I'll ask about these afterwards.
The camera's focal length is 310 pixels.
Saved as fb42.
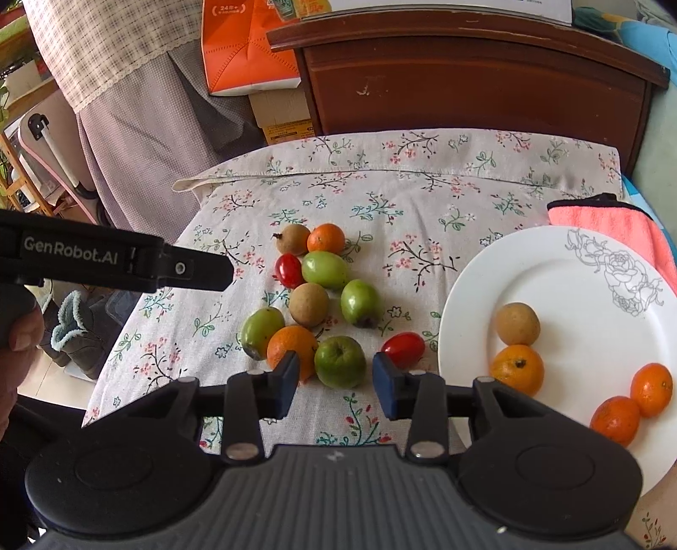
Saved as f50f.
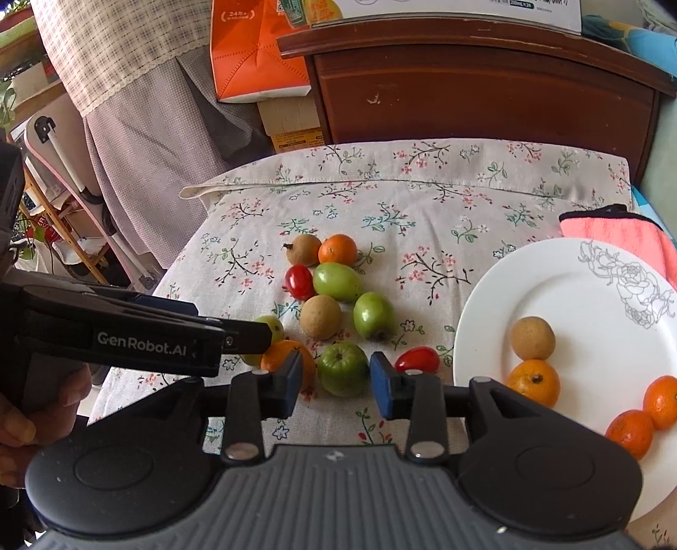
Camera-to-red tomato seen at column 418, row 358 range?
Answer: approx. 172 millimetres
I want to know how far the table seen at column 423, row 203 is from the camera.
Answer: approx. 291 millimetres
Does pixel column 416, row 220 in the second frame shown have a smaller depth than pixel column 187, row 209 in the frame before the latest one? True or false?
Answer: true
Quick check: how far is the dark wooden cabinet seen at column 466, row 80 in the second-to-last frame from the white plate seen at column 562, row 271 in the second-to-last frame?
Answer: approx. 232 millimetres
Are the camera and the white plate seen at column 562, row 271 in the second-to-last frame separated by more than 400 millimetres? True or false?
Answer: false
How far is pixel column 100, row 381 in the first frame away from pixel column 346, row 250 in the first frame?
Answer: approx. 254 millimetres
